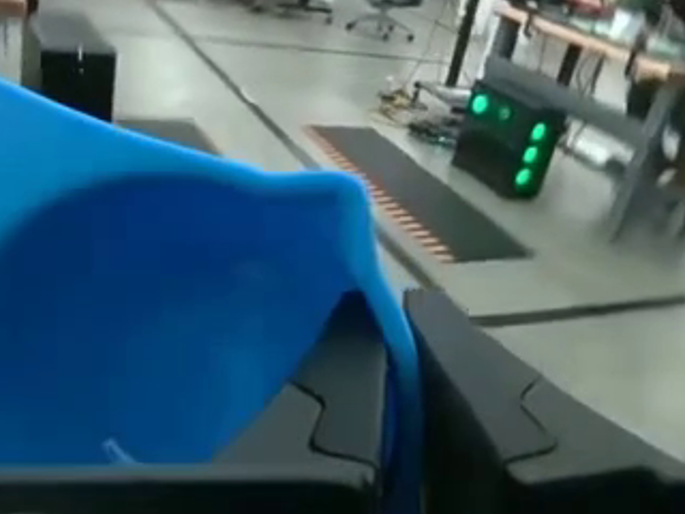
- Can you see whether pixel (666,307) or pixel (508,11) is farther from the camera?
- pixel (508,11)
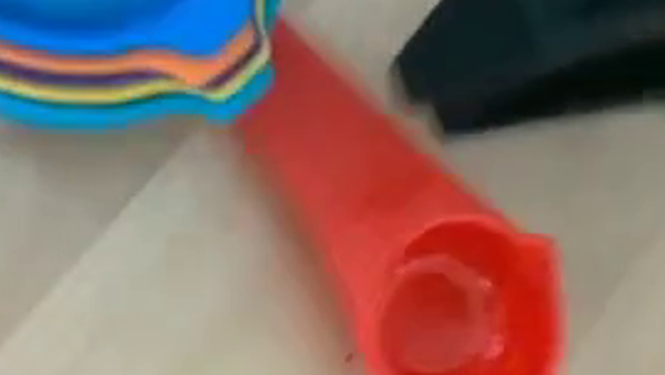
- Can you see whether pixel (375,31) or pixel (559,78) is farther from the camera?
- pixel (375,31)
